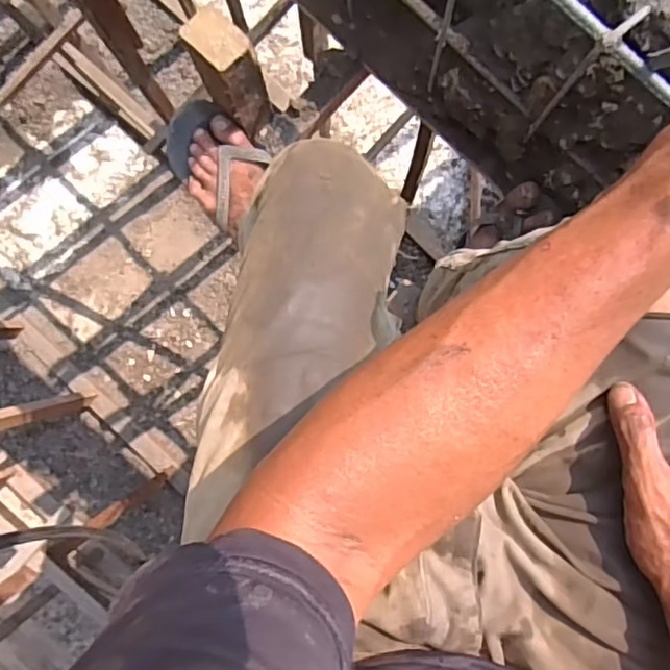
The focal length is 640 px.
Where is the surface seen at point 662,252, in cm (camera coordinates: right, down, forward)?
(12.5, -3.1, 23.8)

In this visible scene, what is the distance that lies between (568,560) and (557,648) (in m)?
0.052

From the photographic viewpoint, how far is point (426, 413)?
0.253m

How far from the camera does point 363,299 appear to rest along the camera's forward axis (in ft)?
1.501

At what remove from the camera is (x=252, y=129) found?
865mm

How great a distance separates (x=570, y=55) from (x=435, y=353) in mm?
485

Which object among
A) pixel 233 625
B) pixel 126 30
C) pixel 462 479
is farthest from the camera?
pixel 126 30

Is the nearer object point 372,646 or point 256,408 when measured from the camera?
point 372,646

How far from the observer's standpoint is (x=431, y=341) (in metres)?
0.263

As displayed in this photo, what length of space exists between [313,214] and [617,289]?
0.264 metres

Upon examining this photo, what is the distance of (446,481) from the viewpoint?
0.261 meters

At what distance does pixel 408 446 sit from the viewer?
0.834 feet

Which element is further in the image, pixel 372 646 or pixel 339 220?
pixel 339 220

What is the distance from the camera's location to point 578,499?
38.9 centimetres

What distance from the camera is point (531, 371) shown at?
250 mm

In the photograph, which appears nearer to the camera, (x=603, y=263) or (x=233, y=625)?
(x=233, y=625)

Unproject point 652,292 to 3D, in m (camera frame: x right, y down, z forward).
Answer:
(0.127, -0.017, 0.249)

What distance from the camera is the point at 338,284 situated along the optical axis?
447 mm

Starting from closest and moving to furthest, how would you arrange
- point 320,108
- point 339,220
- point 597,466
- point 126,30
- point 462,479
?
point 462,479 < point 597,466 < point 339,220 < point 320,108 < point 126,30

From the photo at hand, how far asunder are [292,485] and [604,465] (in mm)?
226

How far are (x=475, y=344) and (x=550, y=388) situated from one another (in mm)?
36

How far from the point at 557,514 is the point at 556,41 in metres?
0.466

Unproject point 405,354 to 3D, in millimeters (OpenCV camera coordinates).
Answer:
(30, 8, 265)
